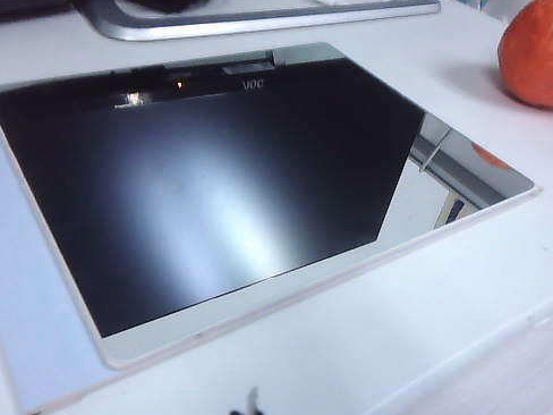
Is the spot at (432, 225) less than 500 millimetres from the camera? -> Yes.
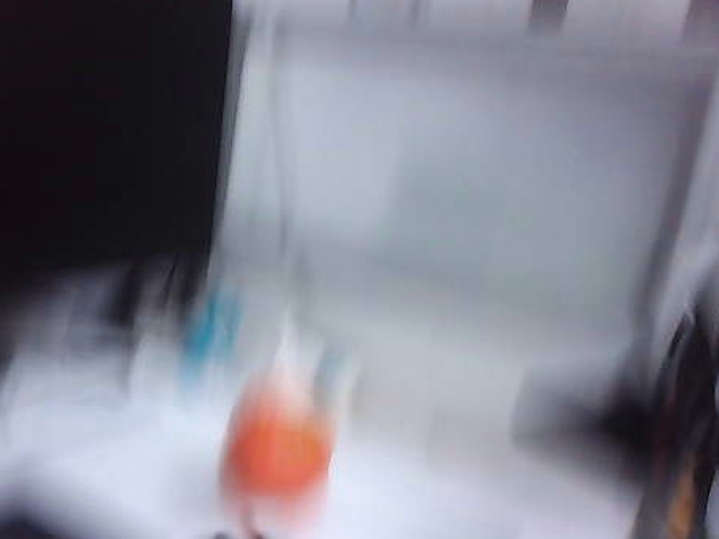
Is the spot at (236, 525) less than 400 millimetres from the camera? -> No.
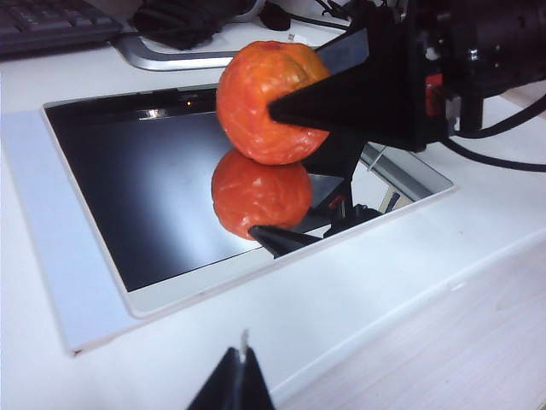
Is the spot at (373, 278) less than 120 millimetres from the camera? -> No.
